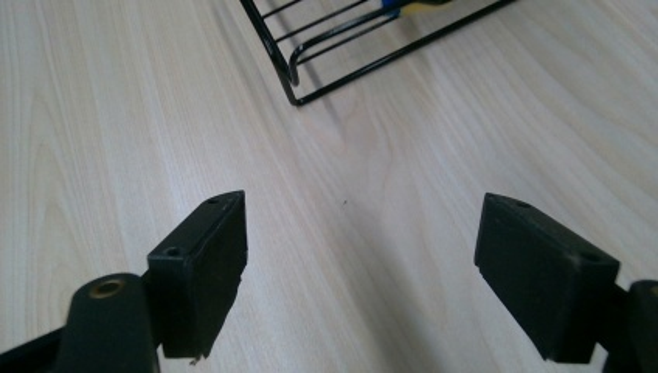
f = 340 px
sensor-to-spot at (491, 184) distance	167 millimetres
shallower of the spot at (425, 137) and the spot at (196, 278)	the spot at (196, 278)
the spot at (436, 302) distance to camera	152 millimetres
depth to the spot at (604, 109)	174 millimetres
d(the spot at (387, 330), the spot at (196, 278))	109 millimetres
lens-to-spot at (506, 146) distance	173 millimetres
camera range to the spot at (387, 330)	151 millimetres
